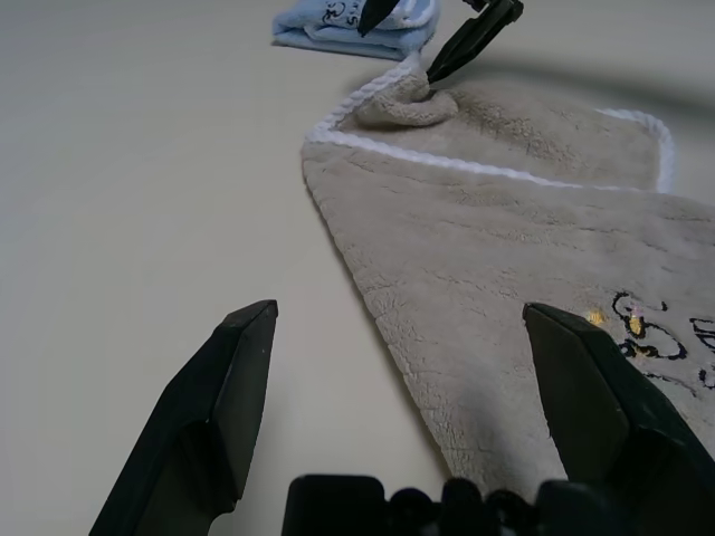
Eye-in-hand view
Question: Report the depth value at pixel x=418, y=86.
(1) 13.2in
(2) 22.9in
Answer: 1

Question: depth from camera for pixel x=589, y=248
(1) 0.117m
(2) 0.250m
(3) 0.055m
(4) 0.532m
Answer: 2

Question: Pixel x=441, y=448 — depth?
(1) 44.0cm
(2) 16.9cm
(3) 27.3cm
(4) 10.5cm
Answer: 2

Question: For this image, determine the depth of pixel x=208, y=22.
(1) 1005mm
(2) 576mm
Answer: 2

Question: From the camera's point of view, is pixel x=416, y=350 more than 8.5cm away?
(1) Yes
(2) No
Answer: 1

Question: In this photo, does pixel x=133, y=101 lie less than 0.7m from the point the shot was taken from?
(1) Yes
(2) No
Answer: 1

